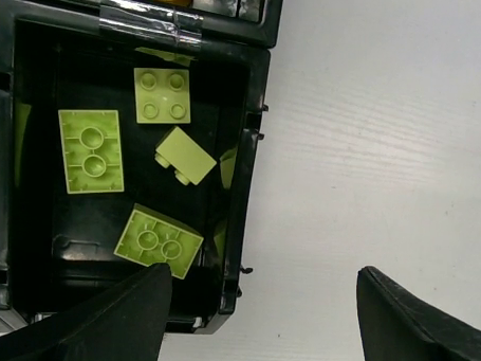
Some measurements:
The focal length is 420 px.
breadth of the green brick located at (91, 132): 3 cm
depth of the green brick located at (91, 132): 24 cm
the black tray located at (53, 236) depth estimate: 26 cm
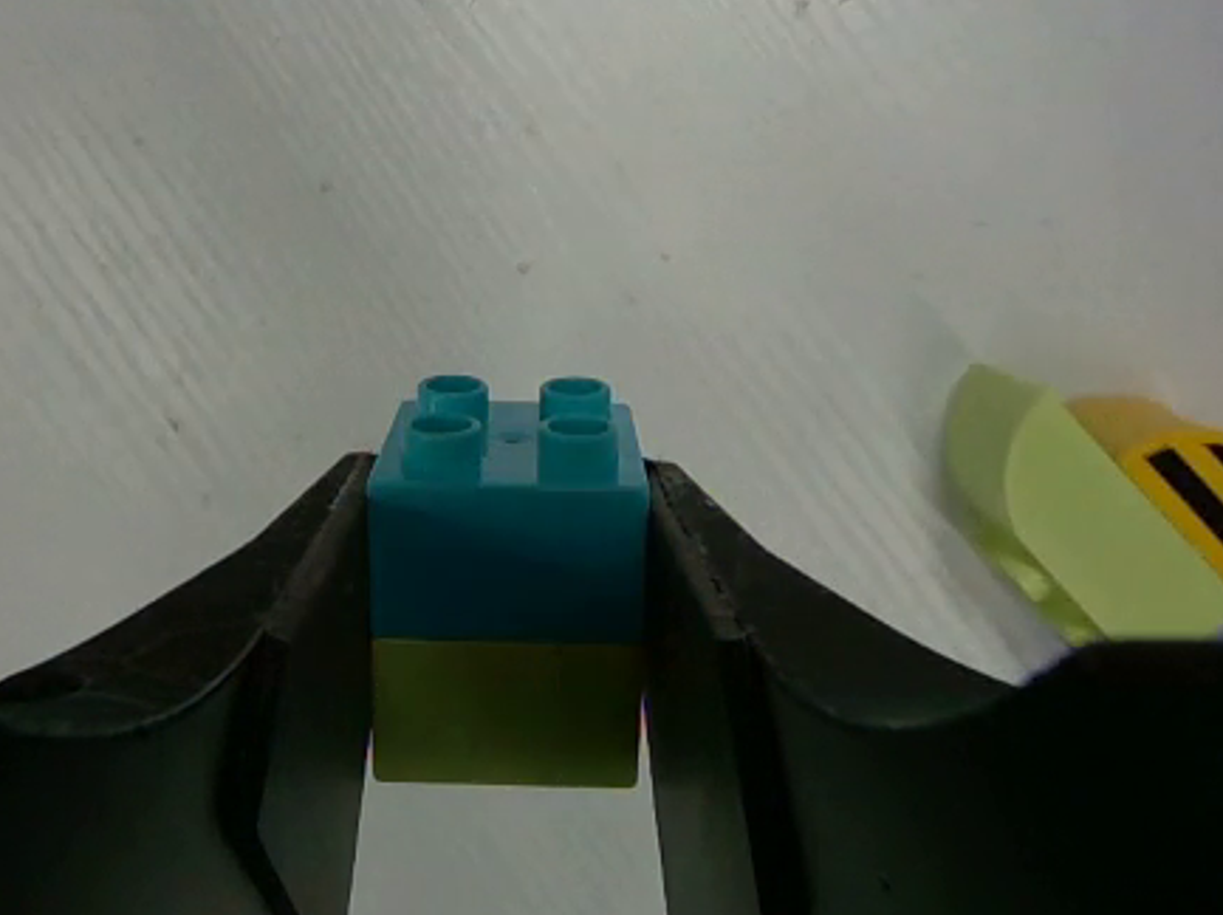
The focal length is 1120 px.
breadth of the teal-blue lego located at (506, 506): 3 cm
depth of the green brick located at (506, 713): 13 cm
the teal-blue lego located at (506, 506) depth estimate: 12 cm
